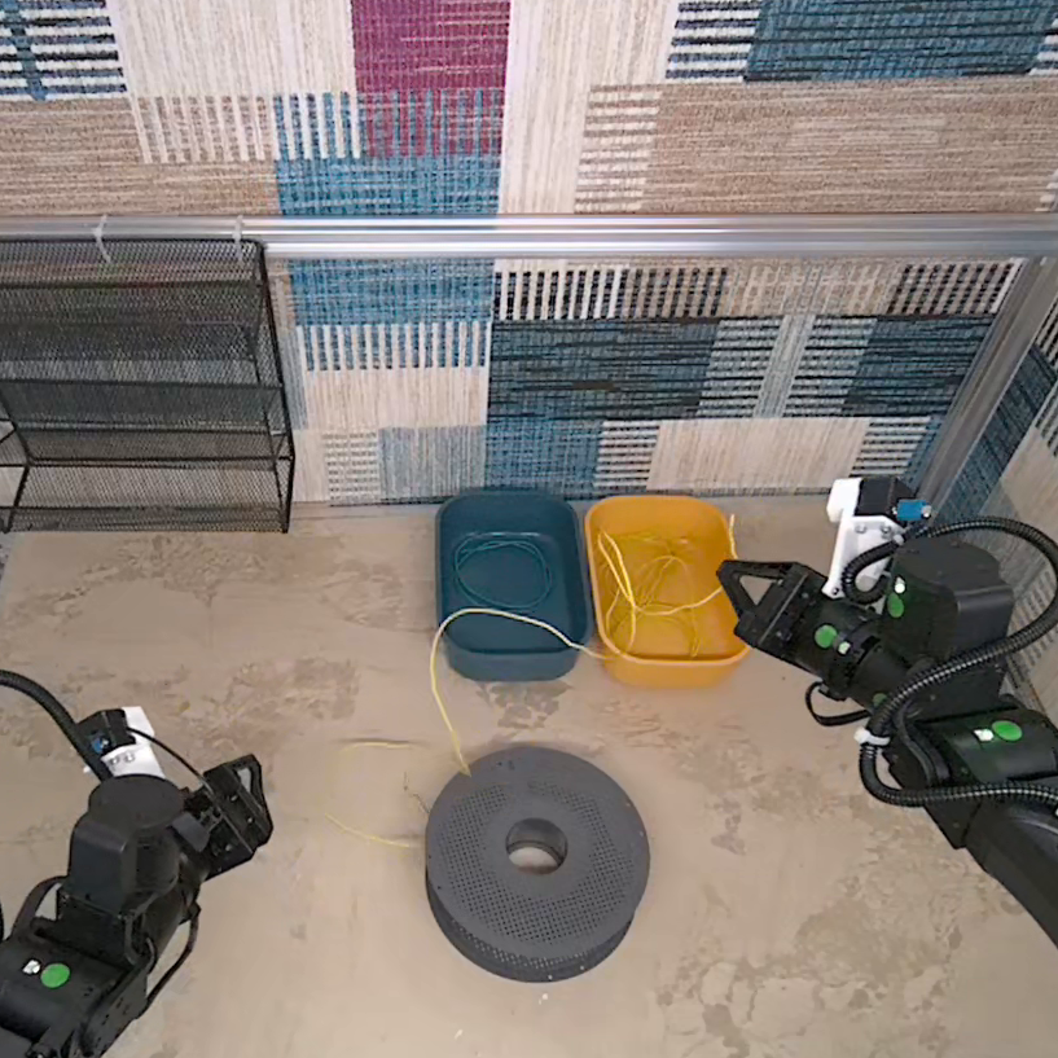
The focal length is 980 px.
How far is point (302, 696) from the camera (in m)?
1.051
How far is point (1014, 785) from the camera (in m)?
0.538
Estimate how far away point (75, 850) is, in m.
0.574
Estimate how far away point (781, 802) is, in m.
0.977
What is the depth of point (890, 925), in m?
0.895
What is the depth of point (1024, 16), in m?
0.854
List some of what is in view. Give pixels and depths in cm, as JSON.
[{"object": "dark grey spool", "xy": [538, 859], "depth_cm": 92.6}, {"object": "black wire shelf rack", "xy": [79, 383], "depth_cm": 112.2}]
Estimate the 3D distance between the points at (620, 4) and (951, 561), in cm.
55.7
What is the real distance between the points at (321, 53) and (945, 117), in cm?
58.1
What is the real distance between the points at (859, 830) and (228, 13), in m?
0.939
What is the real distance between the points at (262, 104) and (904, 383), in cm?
78.8
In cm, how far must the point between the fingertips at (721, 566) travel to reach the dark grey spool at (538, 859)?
33.1
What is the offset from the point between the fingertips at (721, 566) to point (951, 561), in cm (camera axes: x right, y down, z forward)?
8.0, 0.4, -19.1
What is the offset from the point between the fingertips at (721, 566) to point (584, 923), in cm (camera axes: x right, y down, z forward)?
-10.3, 29.9, 4.0
